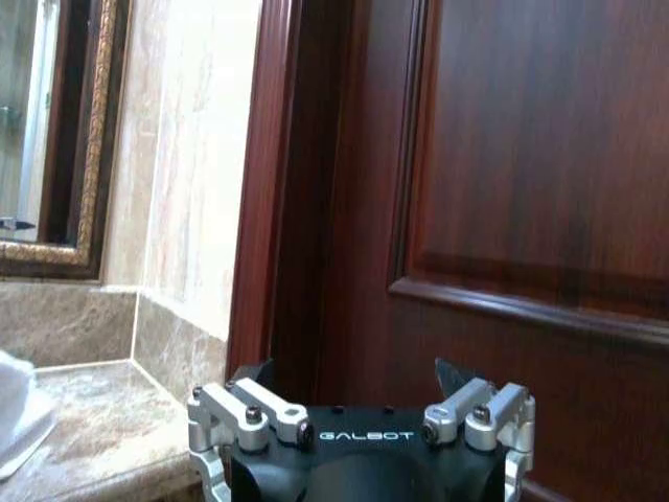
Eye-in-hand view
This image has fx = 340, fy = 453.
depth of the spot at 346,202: 52 centimeters
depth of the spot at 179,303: 63 centimeters
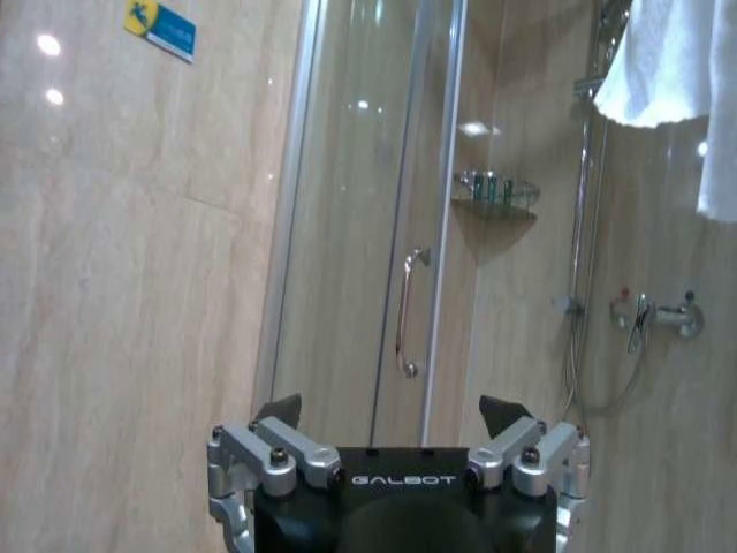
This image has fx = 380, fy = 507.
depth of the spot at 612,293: 110 centimeters
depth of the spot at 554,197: 127 centimeters
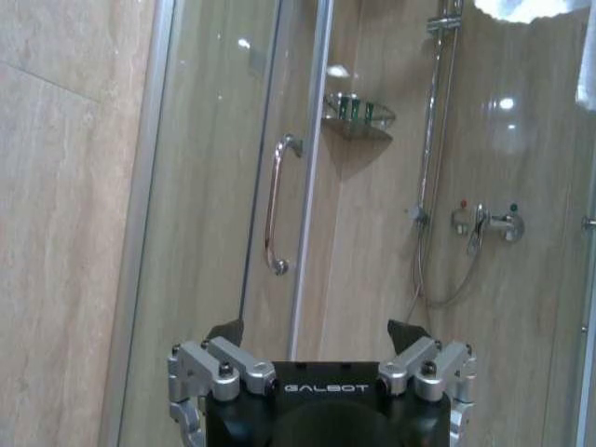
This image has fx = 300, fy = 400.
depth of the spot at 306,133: 45 centimeters
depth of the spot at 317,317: 130 centimeters
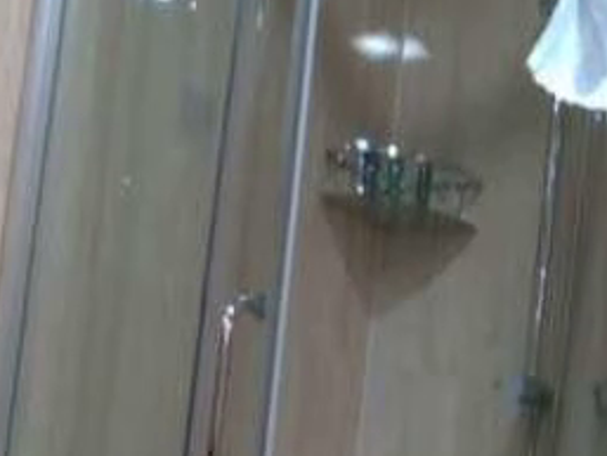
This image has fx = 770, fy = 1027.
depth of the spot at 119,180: 111 centimeters
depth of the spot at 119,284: 109 centimeters
